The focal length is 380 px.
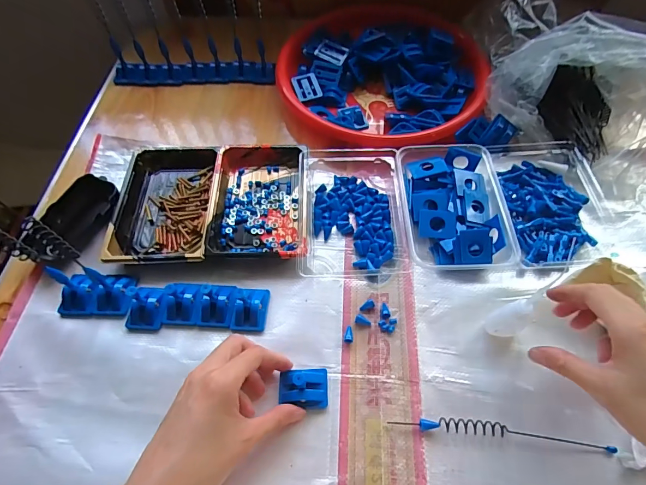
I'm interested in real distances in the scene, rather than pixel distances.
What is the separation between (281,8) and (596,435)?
757 mm

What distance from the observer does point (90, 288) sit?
1.351ft

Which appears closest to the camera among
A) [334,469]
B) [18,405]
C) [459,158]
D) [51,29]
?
[334,469]

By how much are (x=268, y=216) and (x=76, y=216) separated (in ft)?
0.726

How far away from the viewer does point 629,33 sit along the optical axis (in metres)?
0.439

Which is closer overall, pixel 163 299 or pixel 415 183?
pixel 163 299

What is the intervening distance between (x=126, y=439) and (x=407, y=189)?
366mm

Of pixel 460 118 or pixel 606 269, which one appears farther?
pixel 460 118

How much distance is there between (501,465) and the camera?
0.313m

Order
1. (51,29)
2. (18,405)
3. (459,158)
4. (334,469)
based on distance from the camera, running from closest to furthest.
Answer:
(334,469) → (18,405) → (459,158) → (51,29)

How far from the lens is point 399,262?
0.422 metres

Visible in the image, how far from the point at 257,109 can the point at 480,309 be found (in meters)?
0.417

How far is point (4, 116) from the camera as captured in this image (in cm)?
125.9

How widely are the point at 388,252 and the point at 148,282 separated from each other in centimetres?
26.3

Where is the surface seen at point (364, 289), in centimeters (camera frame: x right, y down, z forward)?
(4.6, 5.0, 40.7)

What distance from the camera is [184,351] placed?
0.382 m

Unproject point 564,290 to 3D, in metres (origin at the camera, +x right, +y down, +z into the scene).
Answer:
(0.208, 0.041, 0.314)

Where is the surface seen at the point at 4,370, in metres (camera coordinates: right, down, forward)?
(-0.298, 0.120, 0.384)

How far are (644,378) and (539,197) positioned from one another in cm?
24.7

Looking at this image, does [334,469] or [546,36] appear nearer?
[334,469]

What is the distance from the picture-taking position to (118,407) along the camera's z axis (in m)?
0.359

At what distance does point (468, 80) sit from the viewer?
55.8cm

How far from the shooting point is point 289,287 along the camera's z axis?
1.362 ft
